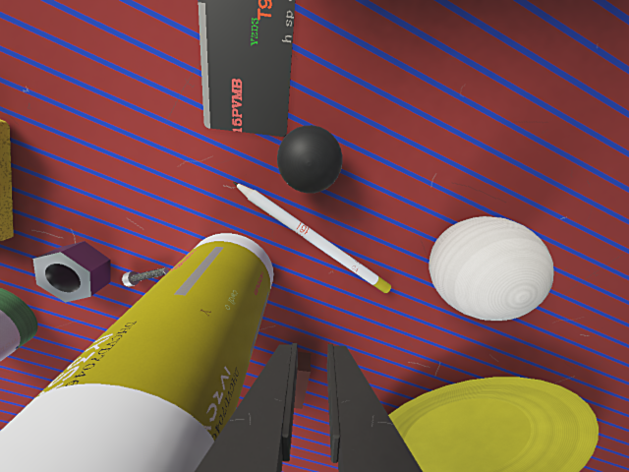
lateral move to align with the plate at 498,427 ... right: 198 millimetres
the bottle at 153,373 side relative to gripper (left/right) ... left
jaw tips to the plate at 498,427 forward along the approach axis ... 105 millimetres
the ball at 310,158 approach depth from the jaw tips ... 66 millimetres
gripper centering move for the ball at 310,158 ... left: 2 millimetres / up: 69 millimetres
the nut at 66,278 along-axis offset from the gripper tips ... 96 millimetres
L/R offset from the fingertips to the ball at 491,268 ... right: 97 millimetres
